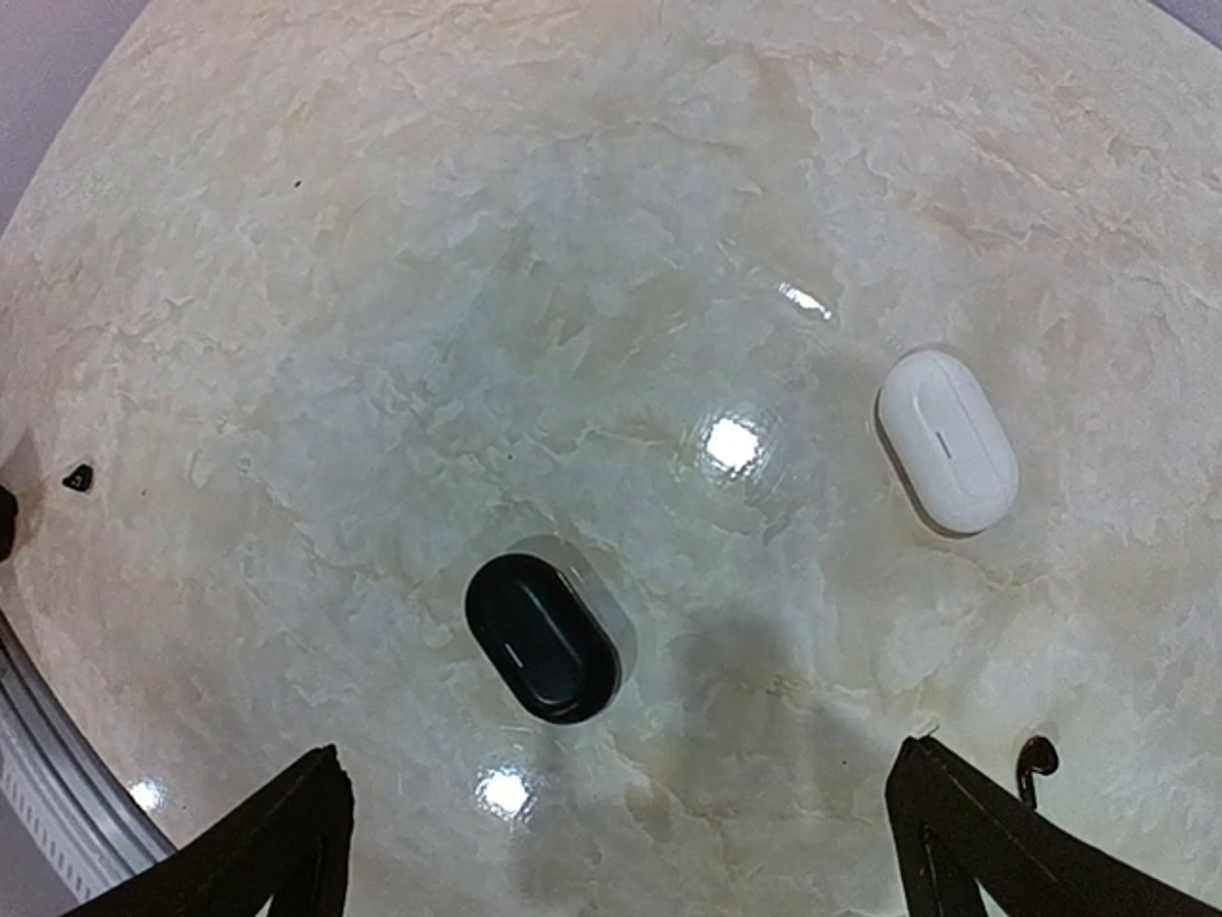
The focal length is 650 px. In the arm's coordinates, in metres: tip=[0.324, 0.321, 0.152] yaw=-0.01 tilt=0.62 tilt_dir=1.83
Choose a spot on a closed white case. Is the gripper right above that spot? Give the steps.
Closed white case: at (946, 440)
Spot straight below the gripper: (690, 658)
Error right in the picture ≈ 0.093 m
Error up in the picture ≈ 0.074 m
Picture right, in the arm's axes = (cos(yaw), sin(yaw)) = (cos(-0.01), sin(-0.01)) = (1.000, -0.010)
Picture up, in the arm's axes = (-sin(yaw), cos(yaw)) = (0.010, 1.000)
Move = error right × picture right + error up × picture up = 0.093 × (1.000, -0.010) + 0.074 × (0.010, 1.000) = (0.094, 0.073) m
Goal = tip + move = (0.324, 0.321) + (0.094, 0.073) = (0.418, 0.394) m
Distance to move = √(0.094² + 0.073²) = 0.119 m
Lined up (within 0.02 m)? 0.119 ≥ 0.02, so no
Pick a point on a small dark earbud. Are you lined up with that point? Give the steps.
Small dark earbud: at (77, 476)
Spot straight below the gripper: (690, 658)
Error right in the picture ≈ -0.347 m
Error up in the picture ≈ 0.078 m
Picture right, in the arm's axes = (cos(yaw), sin(yaw)) = (cos(-0.01), sin(-0.01)) = (1.000, -0.010)
Picture up, in the arm's axes = (-sin(yaw), cos(yaw)) = (0.010, 1.000)
Move = error right × picture right + error up × picture up = -0.347 × (1.000, -0.010) + 0.078 × (0.010, 1.000) = (-0.346, 0.081) m
Goal = tip + move = (0.324, 0.321) + (-0.346, 0.081) = (-0.022, 0.402) m
Distance to move = √((-0.346)² + 0.081²) = 0.355 m
Lined up (within 0.02 m)? 0.355 ≥ 0.02, so no
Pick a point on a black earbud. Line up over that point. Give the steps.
Black earbud: at (1033, 757)
Spot straight below the gripper: (690, 658)
Error right in the picture ≈ 0.136 m
Error up in the picture ≈ -0.050 m
Picture right, in the arm's axes = (cos(yaw), sin(yaw)) = (cos(-0.01), sin(-0.01)) = (1.000, -0.010)
Picture up, in the arm's axes = (-sin(yaw), cos(yaw)) = (0.010, 1.000)
Move = error right × picture right + error up × picture up = 0.136 × (1.000, -0.010) + (-0.050) × (0.010, 1.000) = (0.136, -0.051) m
Goal = tip + move = (0.324, 0.321) + (0.136, -0.051) = (0.460, 0.270) m
Distance to move = √(0.136² + (-0.051)²) = 0.145 m
Already lined up (within 0.02 m)? 0.145 ≥ 0.02, so no
